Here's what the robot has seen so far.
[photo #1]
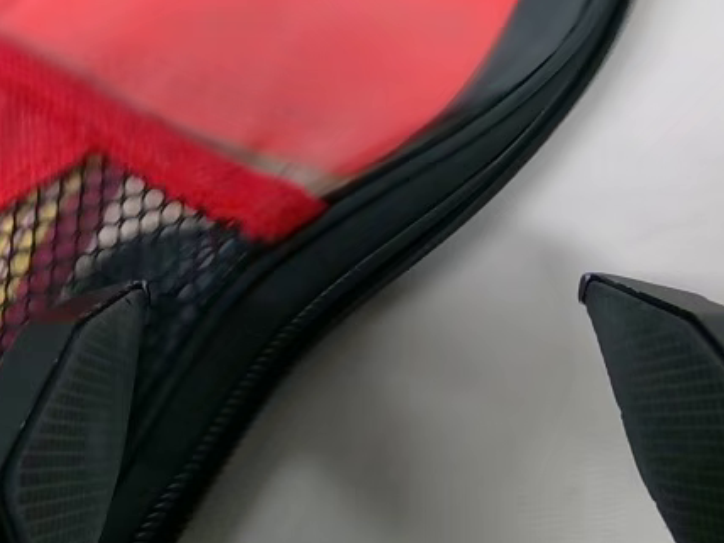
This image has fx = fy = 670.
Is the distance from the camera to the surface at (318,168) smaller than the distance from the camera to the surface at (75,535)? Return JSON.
{"value": false}
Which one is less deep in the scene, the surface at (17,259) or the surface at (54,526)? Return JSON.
{"value": "surface at (54,526)"}
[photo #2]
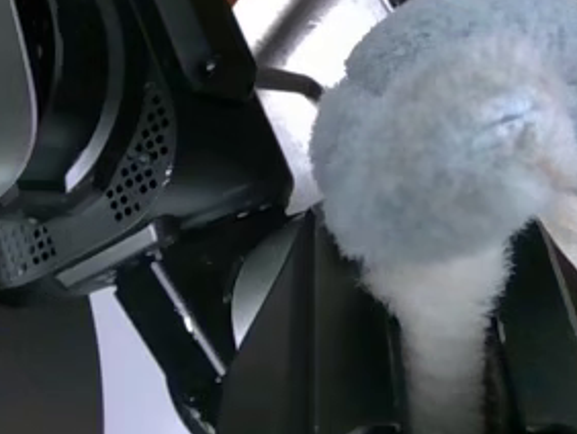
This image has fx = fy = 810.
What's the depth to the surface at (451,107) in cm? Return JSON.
{"value_cm": 6.6}
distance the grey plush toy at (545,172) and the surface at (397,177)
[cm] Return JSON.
{"value_cm": 1.3}
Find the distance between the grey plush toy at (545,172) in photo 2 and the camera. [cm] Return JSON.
{"value_cm": 6.7}
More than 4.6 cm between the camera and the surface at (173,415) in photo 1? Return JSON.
{"value": true}
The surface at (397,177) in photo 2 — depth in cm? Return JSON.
{"value_cm": 6.7}
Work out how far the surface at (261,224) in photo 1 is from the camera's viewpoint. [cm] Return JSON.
{"value_cm": 11.2}
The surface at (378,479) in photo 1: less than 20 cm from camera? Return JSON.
{"value": true}
